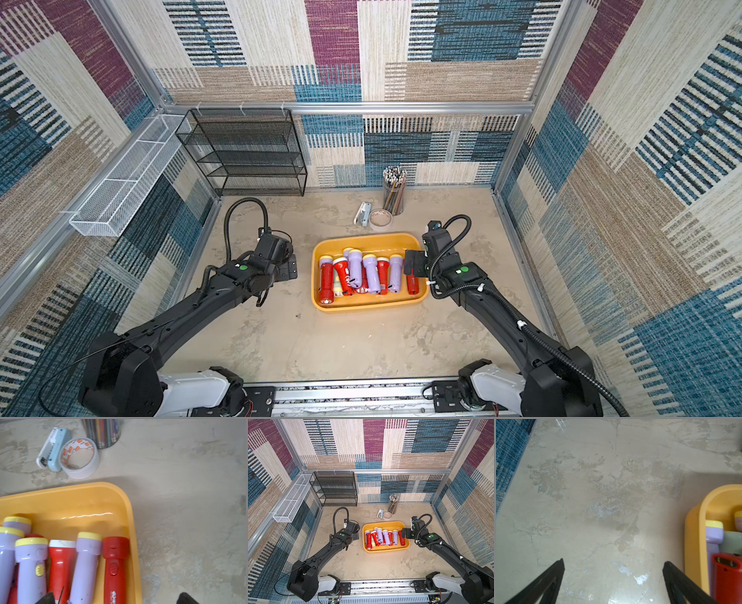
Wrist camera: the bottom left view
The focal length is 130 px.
Could you estimate how far the lone red flashlight at [115, 580] is from the camera? Round it. Answer: 19 centimetres
